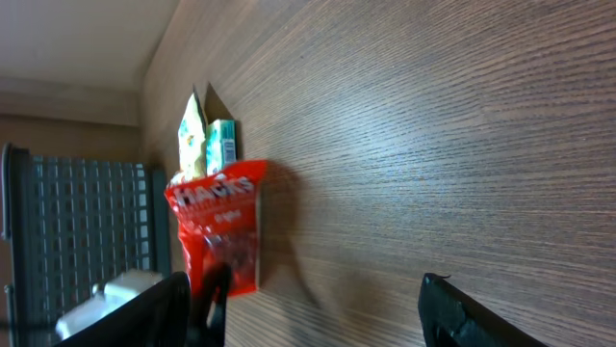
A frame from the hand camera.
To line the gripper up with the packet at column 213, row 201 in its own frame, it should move 10 cm to the left and 9 cm down.
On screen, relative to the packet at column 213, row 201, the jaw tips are lower.
